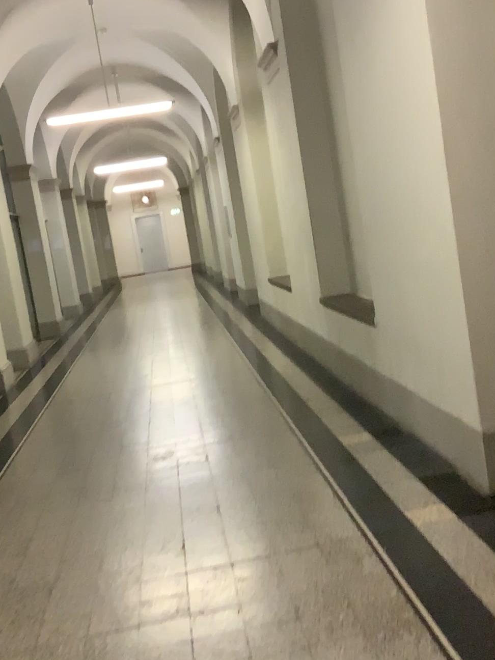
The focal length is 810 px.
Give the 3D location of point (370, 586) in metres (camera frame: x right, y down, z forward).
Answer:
(0.48, 0.99, 3.19)

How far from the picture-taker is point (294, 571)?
11.3 feet

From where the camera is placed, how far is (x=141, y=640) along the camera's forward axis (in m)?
3.06

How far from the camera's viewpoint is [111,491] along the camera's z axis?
15.9 ft

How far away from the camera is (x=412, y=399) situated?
15.8ft

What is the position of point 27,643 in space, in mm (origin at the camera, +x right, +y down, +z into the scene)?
(-848, 1207, 3174)

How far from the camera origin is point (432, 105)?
3.74 meters

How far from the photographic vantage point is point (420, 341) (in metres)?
4.50

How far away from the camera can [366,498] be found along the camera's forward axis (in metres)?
4.10

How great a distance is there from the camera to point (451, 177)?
12.4 ft

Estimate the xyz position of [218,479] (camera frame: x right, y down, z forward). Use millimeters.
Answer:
(-171, 871, 4775)

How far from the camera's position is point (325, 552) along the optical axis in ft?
11.7
